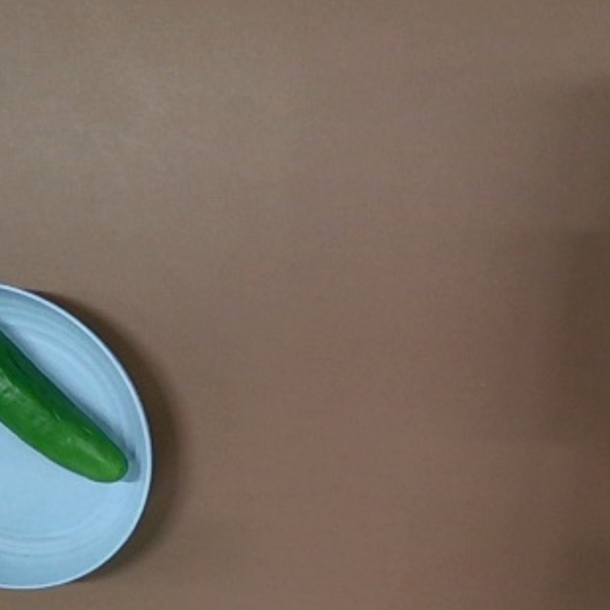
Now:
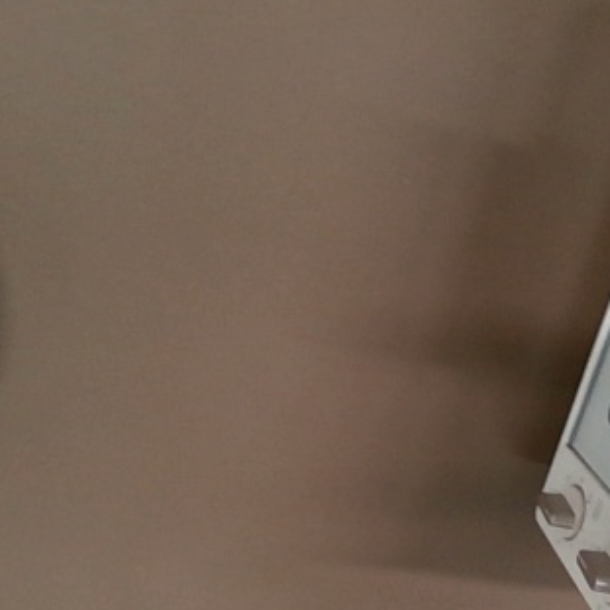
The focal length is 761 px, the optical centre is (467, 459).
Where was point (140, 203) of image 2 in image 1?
[279, 338]
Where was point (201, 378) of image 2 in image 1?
[342, 478]
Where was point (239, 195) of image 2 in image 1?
[354, 319]
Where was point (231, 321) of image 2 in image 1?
[360, 426]
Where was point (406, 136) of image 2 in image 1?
[488, 243]
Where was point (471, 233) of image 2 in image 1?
[562, 316]
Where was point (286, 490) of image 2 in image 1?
[426, 575]
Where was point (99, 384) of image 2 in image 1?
[262, 492]
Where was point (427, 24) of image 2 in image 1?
[492, 146]
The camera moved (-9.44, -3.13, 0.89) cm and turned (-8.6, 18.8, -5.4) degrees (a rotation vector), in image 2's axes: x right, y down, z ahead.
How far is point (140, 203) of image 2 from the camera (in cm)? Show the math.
Match in image 1: (279, 338)
Lens distortion: small
With the camera's turn undone = (279, 338) rotated by (8.6, -18.8, 5.4) degrees = (-15, 153)
Shift in x = -15 - 140 = -155 px
Pixels from centre = -15 - 467 = -482 px
Depth = (focal length · move right - pixels from centre · move ahead) / shift = (761 · (-9.44) - (-482) · 0.89) / (-155) = (-7183.84 - (-428.98)) / (-155) = -6754.86 / (-155) = 43.6 cm
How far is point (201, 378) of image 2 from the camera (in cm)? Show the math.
Match in image 1: (342, 478)
Lens distortion: small
With the camera's turn undone = (342, 478) rotated by (8.6, -18.8, 5.4) degrees = (62, 331)
Shift in x = 62 - 201 = -139 px
Pixels from centre = 62 - 467 = -405 px
Depth = (focal length · move right - pixels from centre · move ahead) / shift = (761 · (-9.44) - (-405) · 0.89) / (-139) = (-7183.84 - (-360.45)) / (-139) = -6823.39 / (-139) = 49.1 cm
